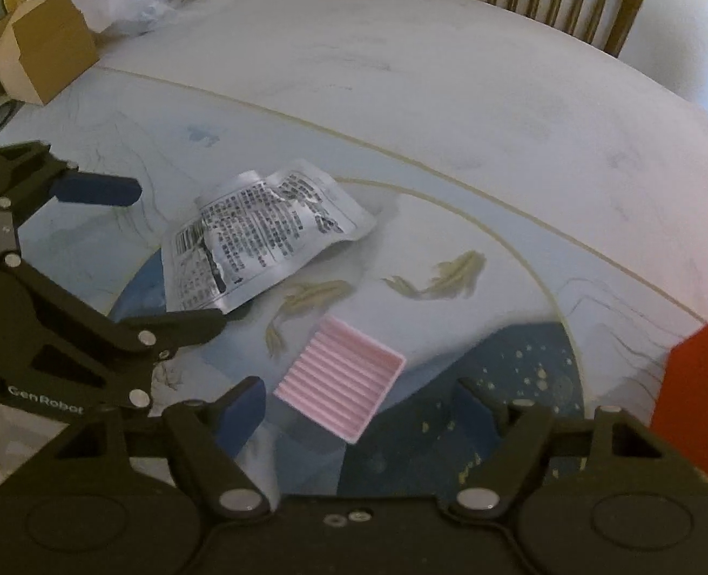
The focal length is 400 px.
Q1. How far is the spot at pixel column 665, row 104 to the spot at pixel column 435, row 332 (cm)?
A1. 36.0

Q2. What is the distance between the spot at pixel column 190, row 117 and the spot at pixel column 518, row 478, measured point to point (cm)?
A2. 30.2

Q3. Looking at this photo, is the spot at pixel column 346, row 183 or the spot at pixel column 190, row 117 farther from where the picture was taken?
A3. spot at pixel column 190, row 117

